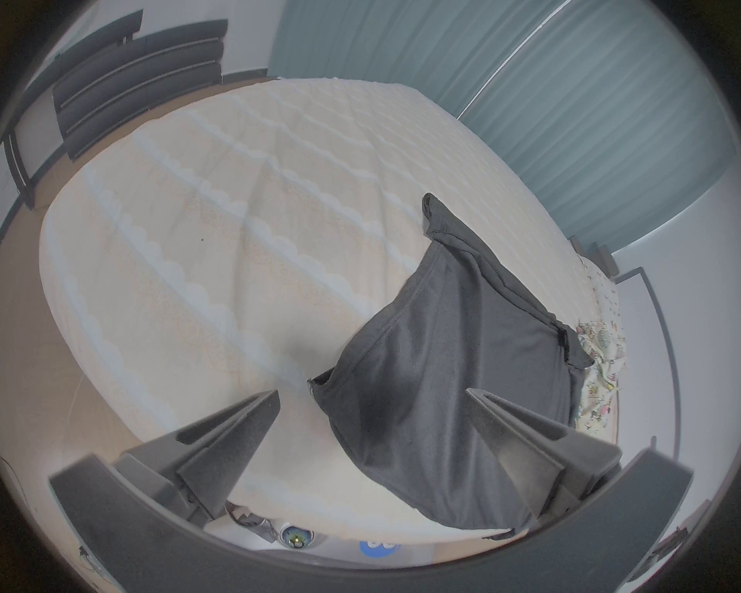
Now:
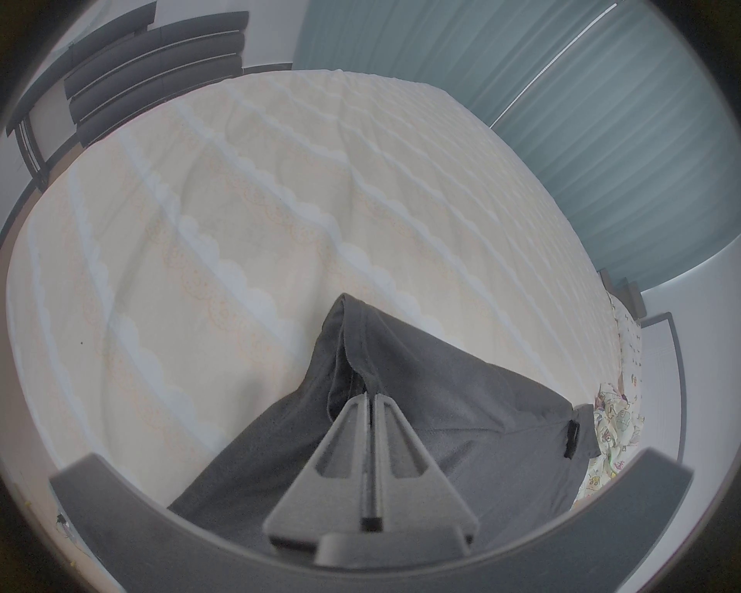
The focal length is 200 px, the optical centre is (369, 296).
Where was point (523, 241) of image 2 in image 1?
[492, 203]
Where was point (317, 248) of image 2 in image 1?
[373, 192]
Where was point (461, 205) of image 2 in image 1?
[444, 177]
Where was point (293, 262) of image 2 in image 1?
[364, 198]
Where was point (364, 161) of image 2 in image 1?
[381, 148]
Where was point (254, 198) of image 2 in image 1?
[327, 165]
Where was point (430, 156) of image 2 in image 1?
[418, 145]
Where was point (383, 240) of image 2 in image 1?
[405, 192]
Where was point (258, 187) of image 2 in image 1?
[327, 159]
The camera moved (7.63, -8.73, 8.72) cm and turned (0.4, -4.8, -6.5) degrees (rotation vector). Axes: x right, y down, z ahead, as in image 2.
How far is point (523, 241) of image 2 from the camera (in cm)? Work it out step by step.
Match in image 1: (492, 203)
Lens distortion: too large to triangulate
Depth by eye ≈ 29.6 cm
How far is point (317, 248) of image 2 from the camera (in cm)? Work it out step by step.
Match in image 1: (373, 192)
Lens distortion: small
Without the rotation = (373, 192) rotated by (-0.4, 4.8, 6.5) degrees = (402, 195)
Disparity in x = 402 − 317 = 85 px
Pixels from centre = 402 − 369 = 33 px
Depth = (focal length × move right − pixels from centre × move ahead) ÷ disparity = (200 × 7.63 − 33 × 8.72) ÷ 85 = (1526 − 287.76) ÷ 85 = 1238.24 ÷ 85 = 14.6 cm
